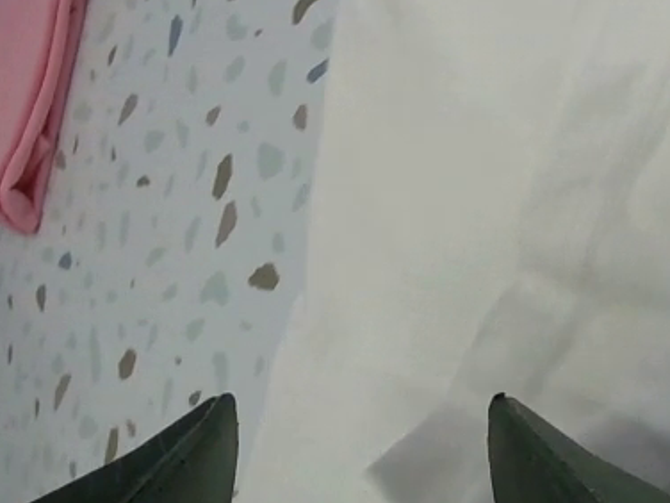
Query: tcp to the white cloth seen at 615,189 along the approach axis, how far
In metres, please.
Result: Approximately 0.063 metres.
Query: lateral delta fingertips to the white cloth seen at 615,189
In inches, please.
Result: 2.6 inches right.
